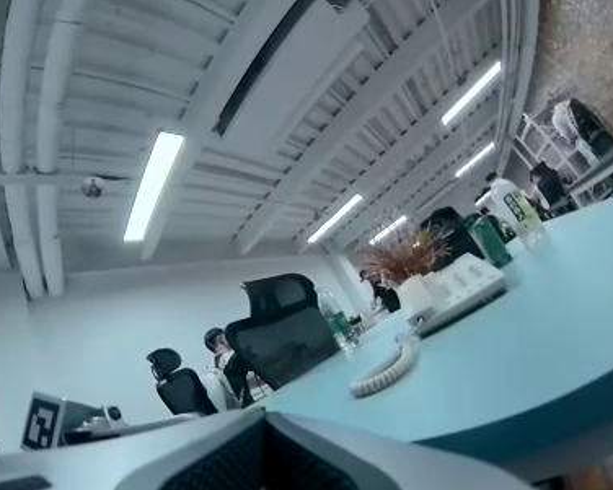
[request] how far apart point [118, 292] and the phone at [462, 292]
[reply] roughly 3.4m
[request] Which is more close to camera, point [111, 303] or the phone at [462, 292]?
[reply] the phone at [462, 292]
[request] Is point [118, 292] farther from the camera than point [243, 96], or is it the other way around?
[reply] point [118, 292]
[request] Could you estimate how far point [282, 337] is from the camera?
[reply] roughly 0.8m
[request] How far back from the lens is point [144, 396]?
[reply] roughly 2.0m
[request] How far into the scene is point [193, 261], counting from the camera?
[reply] roughly 3.4m
